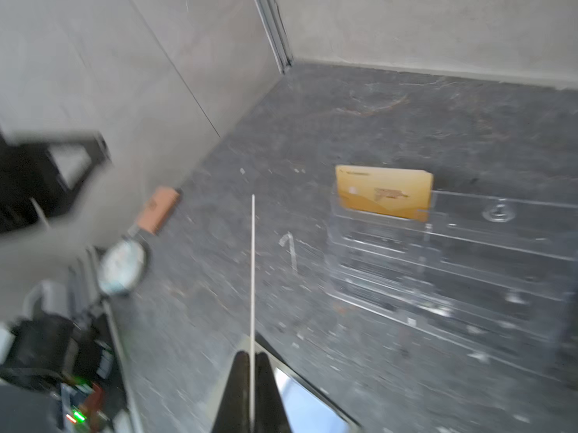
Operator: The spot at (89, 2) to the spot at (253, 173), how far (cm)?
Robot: 42 centimeters
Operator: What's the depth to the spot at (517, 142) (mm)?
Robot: 385 millimeters
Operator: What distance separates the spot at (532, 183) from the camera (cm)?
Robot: 35 centimeters
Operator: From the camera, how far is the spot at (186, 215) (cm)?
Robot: 53 centimeters
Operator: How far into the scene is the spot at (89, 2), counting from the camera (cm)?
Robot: 43 centimeters
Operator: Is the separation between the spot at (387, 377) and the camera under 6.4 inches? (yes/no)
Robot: No
